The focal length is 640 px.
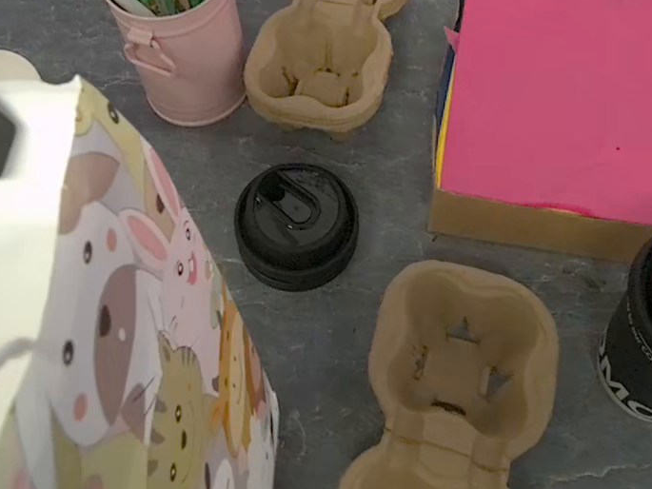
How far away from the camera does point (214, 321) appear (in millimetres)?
250

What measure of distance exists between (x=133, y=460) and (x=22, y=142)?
0.08m

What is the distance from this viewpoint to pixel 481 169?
441 millimetres

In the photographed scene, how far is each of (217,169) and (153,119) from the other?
7.8 centimetres

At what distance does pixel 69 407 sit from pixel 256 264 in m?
0.31

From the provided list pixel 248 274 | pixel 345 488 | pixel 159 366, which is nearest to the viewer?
pixel 159 366

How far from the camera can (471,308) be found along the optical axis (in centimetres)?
42.3

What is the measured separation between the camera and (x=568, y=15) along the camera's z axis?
49.8 centimetres

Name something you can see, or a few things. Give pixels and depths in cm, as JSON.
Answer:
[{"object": "loose black lid", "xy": [296, 224], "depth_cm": 44.7}, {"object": "pink paper sheet", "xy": [606, 100], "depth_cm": 46.4}, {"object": "brown pulp cup carrier", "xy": [445, 465], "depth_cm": 36.8}]

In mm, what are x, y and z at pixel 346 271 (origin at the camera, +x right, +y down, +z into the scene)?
(14, 17, 467)

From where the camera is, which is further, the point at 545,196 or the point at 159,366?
the point at 545,196

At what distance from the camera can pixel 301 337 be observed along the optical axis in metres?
0.45

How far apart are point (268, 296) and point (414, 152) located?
0.16 m

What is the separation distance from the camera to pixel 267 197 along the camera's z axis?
0.46m

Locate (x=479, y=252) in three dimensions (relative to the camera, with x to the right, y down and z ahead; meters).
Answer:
(0.110, 0.004, 0.471)

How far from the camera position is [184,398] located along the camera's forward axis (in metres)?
0.21

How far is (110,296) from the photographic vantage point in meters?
0.16

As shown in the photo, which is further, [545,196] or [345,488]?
[545,196]
